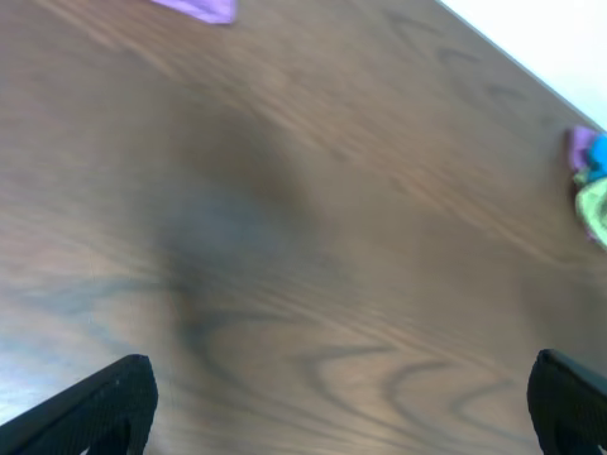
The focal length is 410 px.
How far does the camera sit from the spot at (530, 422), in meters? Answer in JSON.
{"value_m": 0.49}

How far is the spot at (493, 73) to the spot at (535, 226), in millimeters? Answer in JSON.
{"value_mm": 254}

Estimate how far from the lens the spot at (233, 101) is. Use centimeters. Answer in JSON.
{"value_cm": 41}

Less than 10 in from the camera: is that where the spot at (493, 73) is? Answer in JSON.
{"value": false}

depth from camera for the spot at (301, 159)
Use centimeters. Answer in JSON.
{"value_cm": 43}

